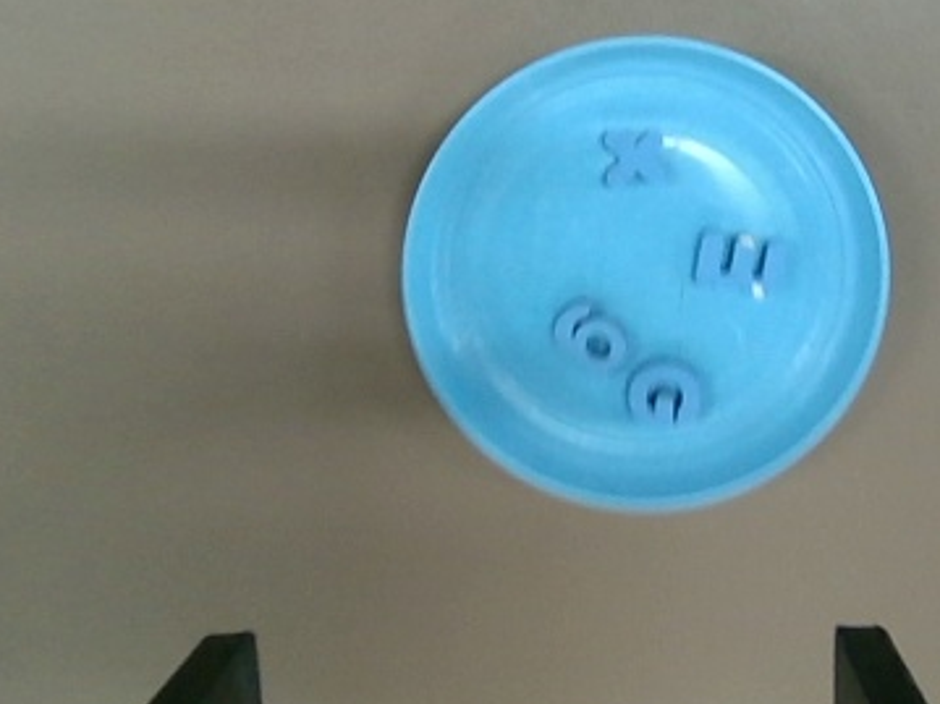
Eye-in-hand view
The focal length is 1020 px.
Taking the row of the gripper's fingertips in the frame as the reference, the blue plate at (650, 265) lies above it.
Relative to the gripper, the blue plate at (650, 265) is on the right.
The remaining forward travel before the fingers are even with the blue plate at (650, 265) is 0.27 meters.
